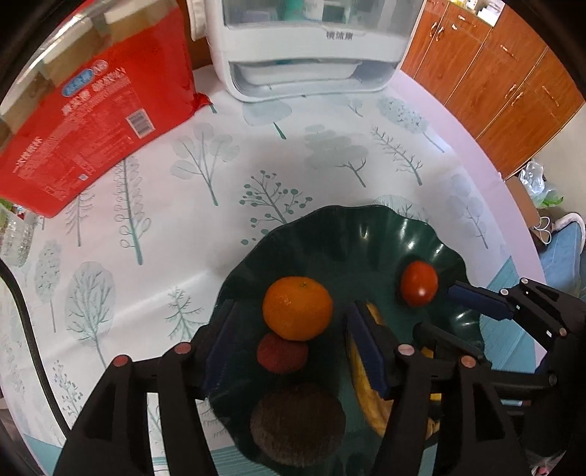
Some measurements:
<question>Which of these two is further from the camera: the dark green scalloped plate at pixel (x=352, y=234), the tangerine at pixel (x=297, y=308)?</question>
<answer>The dark green scalloped plate</answer>
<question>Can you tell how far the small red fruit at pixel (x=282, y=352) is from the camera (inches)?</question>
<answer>5.2 inches</answer>
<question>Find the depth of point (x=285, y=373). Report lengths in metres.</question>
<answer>0.133 metres</answer>
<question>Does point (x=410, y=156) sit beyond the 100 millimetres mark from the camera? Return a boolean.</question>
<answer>True</answer>
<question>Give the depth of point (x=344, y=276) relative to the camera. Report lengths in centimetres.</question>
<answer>17.2 centimetres</answer>
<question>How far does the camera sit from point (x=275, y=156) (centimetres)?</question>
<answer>21.5 centimetres</answer>
